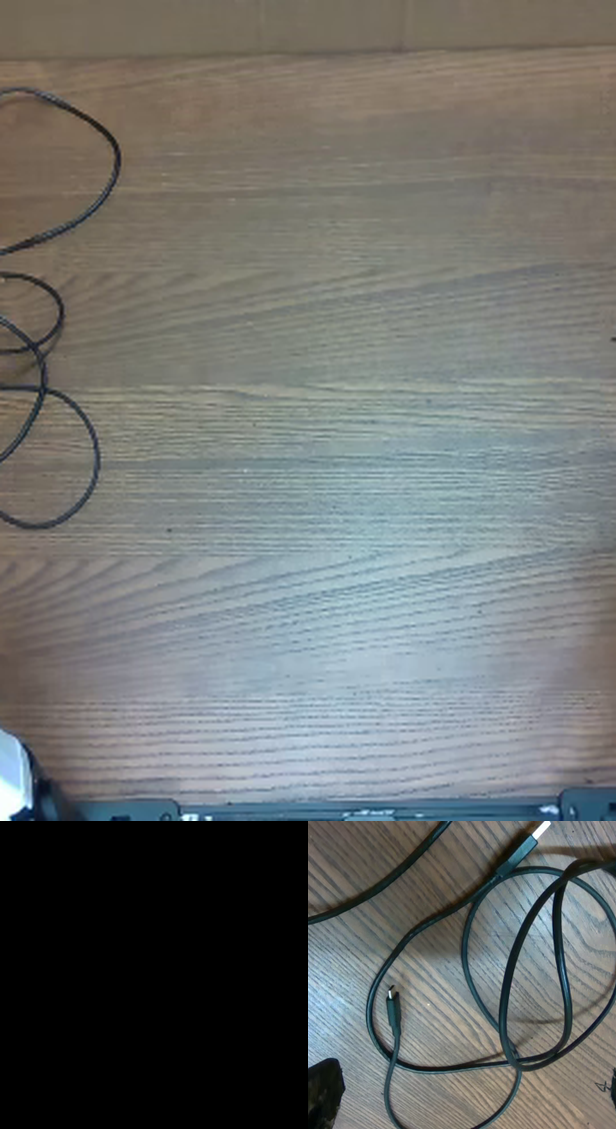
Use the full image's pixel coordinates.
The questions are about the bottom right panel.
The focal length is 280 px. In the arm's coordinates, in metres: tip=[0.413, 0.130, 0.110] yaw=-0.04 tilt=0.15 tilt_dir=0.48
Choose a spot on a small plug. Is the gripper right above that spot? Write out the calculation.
Small plug: pixel (391, 1002)
Going straight down, the gripper lands at: (458, 963)
Gap right in the image ~ -0.048 m
Gap up in the image ~ -0.026 m
Image right, in the arm's axes = (cos(yaw), sin(yaw)) = (cos(-0.04), sin(-0.04)) = (0.999, -0.040)
Image up, in the arm's axes = (-sin(yaw), cos(yaw)) = (0.040, 0.999)
Move = gap right * image right + gap up * image up = -0.048 * (0.999, -0.040) + (-0.026) * (0.040, 0.999) = (-0.049, -0.024) m
New position = tip + move = (0.413, 0.130) + (-0.049, -0.024) = (0.364, 0.106) m
Length of the move = sqrt((-0.049)**2 + (-0.024)**2) = 0.055 m
Lined up (within 0.02 m)? 0.055 >= 0.02, so no
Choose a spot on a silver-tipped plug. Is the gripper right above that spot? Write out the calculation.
Silver-tipped plug: pixel (535, 835)
Going straight down, the gripper lands at: (458, 963)
Gap right in the image ~ 0.046 m
Gap up in the image ~ 0.083 m
Image right, in the arm's axes = (cos(yaw), sin(yaw)) = (cos(-0.04), sin(-0.04)) = (0.999, -0.040)
Image up, in the arm's axes = (-sin(yaw), cos(yaw)) = (0.040, 0.999)
Move = gap right * image right + gap up * image up = 0.046 * (0.999, -0.040) + 0.083 * (0.040, 0.999) = (0.049, 0.081) m
New position = tip + move = (0.413, 0.130) + (0.049, 0.081) = (0.462, 0.211) m
Length of the move = sqrt(0.049**2 + 0.081**2) = 0.095 m
Lined up (within 0.02 m)? 0.095 >= 0.02, so no
